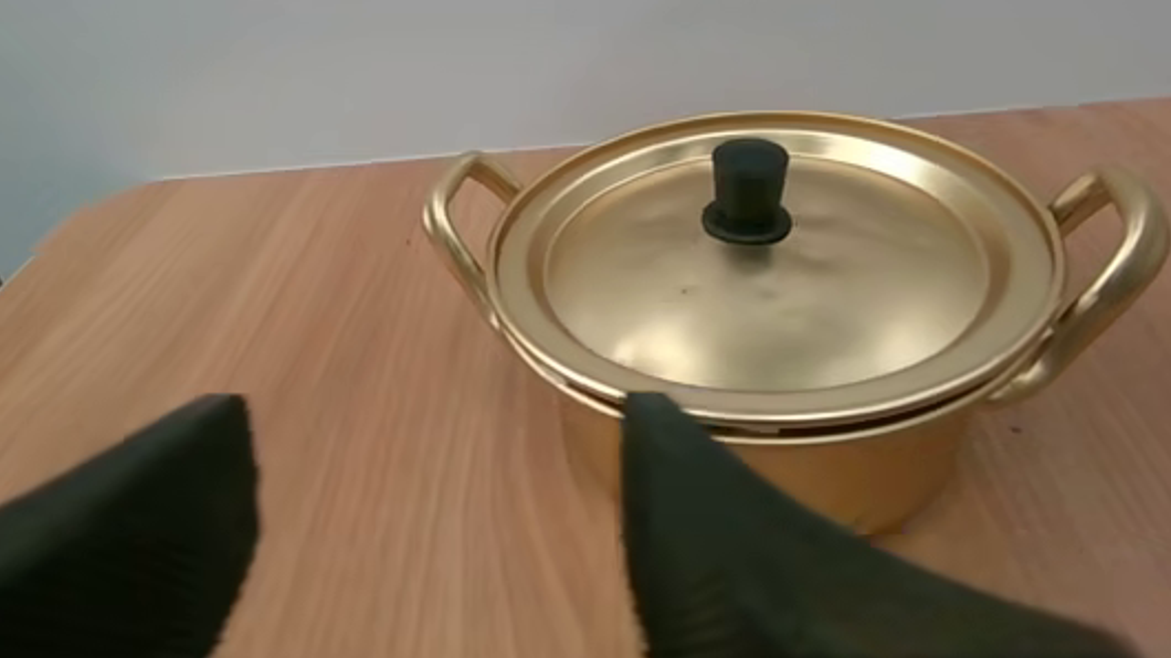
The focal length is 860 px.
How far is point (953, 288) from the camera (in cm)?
23.3
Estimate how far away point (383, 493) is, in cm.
29.5
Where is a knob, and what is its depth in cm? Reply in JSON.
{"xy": [745, 215], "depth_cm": 25.6}
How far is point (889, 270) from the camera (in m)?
0.241
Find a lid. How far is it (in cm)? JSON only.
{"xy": [774, 270], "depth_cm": 24.5}
